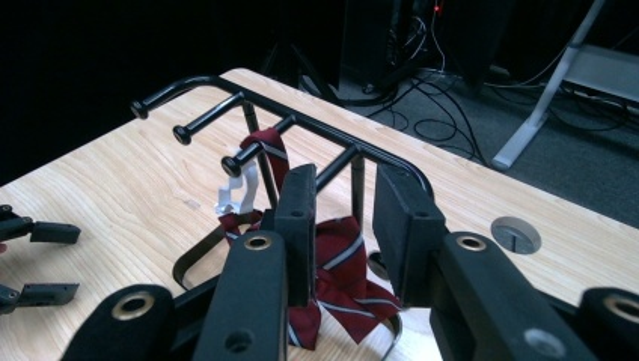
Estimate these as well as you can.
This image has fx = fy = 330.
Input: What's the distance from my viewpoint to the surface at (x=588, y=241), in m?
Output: approx. 0.341 metres
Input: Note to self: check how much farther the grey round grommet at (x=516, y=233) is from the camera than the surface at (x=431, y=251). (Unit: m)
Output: approx. 0.286 metres
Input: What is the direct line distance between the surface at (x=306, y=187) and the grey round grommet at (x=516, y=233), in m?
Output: approx. 0.357 metres
